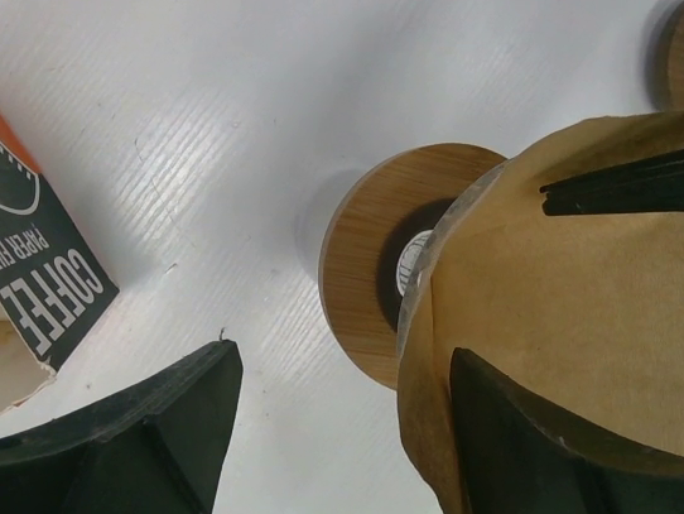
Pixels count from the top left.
(1) Please report the distance between the fingertips and the round wooden collar at (380, 227). A rough figure will do.
Solution: 5 centimeters
(2) Distance of the brown coffee filter at (621, 316) from the gripper fingertips? A rough figure will do.
Solution: 8 centimeters
